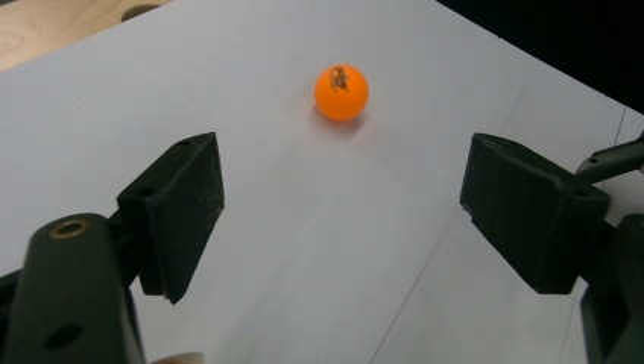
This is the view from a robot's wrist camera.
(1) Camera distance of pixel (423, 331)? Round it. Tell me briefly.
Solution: The image puts pixel (423, 331) at a depth of 19 cm.
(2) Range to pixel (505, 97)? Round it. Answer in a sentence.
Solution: Seen from the camera, pixel (505, 97) lies at a depth of 32 cm.
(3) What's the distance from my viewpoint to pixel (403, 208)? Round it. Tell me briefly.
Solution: Pixel (403, 208) lies at roughly 23 cm from the camera.
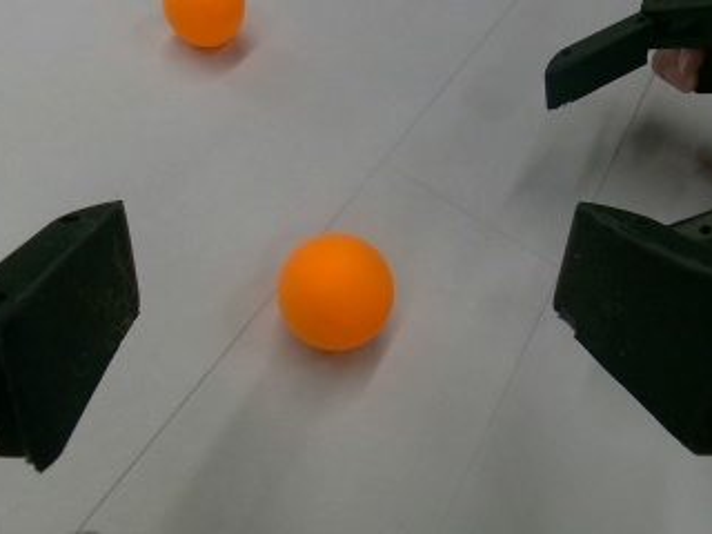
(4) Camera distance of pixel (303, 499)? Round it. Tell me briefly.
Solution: The image puts pixel (303, 499) at a depth of 15 cm.
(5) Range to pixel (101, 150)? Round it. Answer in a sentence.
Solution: Seen from the camera, pixel (101, 150) lies at a depth of 20 cm.
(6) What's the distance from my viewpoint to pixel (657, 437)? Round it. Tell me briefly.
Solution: Pixel (657, 437) lies at roughly 19 cm from the camera.
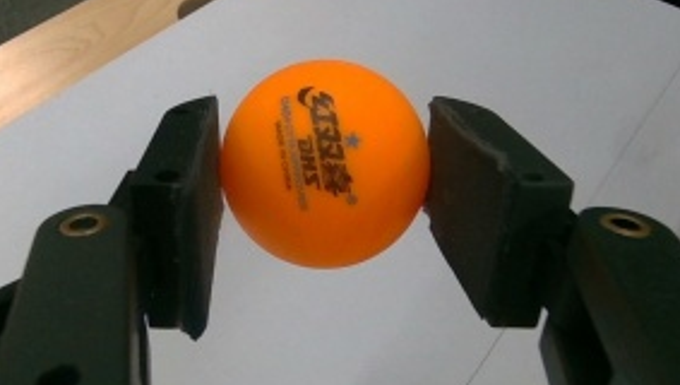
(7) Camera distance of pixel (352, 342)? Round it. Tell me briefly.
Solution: The image puts pixel (352, 342) at a depth of 26 cm.
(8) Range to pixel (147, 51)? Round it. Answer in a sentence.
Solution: Seen from the camera, pixel (147, 51) lies at a depth of 36 cm.
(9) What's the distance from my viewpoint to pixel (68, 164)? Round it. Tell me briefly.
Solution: Pixel (68, 164) lies at roughly 30 cm from the camera.
